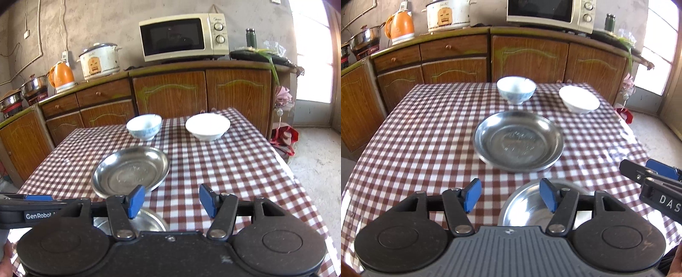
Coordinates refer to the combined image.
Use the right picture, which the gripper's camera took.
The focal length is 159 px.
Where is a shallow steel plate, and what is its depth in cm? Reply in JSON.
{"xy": [518, 145], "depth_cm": 38.4}
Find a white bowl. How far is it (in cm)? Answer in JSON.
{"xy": [579, 101], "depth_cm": 54.4}
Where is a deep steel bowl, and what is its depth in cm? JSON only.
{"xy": [528, 211], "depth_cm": 25.8}
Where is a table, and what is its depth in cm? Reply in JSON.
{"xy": [416, 138], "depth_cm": 39.4}
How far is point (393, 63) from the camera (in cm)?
65.2
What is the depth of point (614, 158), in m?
0.36
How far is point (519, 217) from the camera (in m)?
0.24
